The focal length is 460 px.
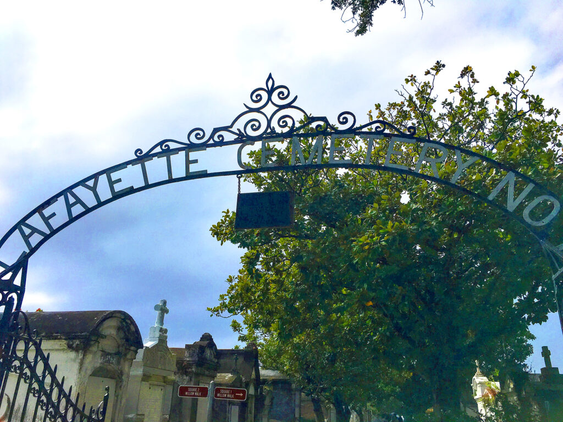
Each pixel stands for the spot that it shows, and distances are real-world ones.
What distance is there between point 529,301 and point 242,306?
811cm

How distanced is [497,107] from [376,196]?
3991 mm

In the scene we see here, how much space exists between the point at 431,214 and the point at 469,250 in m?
1.94

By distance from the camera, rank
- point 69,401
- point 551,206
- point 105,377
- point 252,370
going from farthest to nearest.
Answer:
1. point 252,370
2. point 105,377
3. point 551,206
4. point 69,401

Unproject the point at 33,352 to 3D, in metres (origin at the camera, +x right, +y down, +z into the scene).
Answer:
(-5.83, 3.33, 10.89)

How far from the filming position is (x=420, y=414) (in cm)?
1465

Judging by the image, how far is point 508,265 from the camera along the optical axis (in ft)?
33.5

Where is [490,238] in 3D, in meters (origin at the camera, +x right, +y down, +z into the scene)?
(4.70, 0.62, 10.40)

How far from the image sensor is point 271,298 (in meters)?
14.6

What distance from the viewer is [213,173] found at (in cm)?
638

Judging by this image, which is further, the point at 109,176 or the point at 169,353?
the point at 169,353

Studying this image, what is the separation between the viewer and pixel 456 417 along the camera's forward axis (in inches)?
466

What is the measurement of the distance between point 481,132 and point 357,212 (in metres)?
4.26

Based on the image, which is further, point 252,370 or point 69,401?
point 252,370

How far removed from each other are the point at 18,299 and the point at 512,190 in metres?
6.42

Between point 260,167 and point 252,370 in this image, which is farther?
point 252,370

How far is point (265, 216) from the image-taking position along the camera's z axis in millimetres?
6059

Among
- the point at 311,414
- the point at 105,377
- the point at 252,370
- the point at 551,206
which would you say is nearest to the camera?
the point at 551,206

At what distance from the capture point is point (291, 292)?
1270 centimetres

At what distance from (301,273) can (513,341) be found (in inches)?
425

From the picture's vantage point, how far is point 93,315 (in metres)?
11.5

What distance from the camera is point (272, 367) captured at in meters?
27.8

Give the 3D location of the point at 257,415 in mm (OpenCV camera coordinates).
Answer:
(-1250, 10463, 23656)
